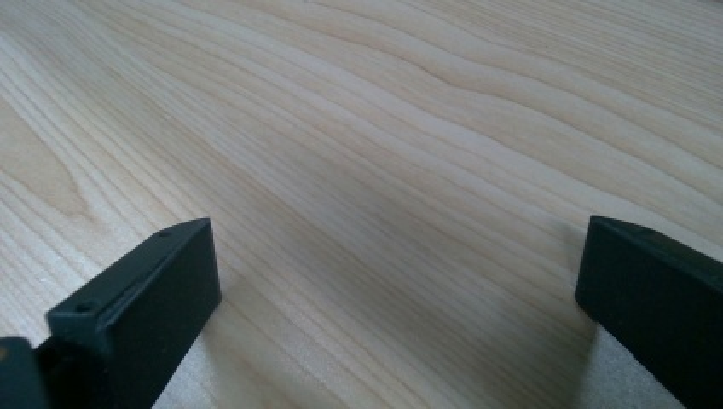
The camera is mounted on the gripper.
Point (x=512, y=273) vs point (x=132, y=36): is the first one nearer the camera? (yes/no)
yes
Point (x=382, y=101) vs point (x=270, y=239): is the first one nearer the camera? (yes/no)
no
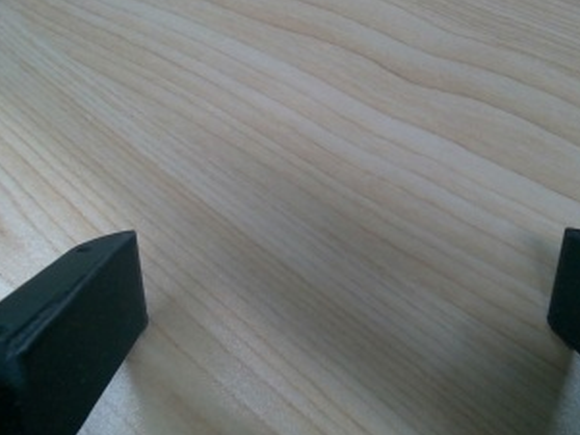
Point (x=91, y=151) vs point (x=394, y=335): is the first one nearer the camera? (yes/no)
no
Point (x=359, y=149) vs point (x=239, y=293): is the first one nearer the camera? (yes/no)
no
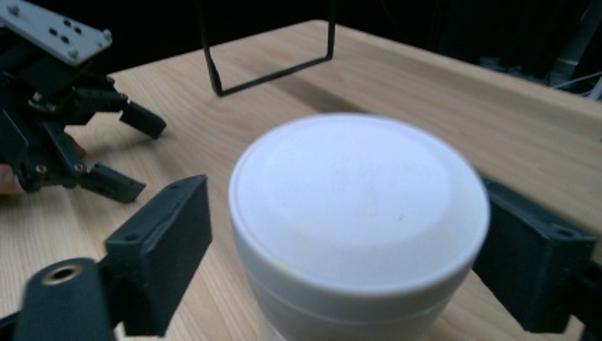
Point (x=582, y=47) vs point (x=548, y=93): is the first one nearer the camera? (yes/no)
no
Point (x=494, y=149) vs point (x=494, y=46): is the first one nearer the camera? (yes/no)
yes
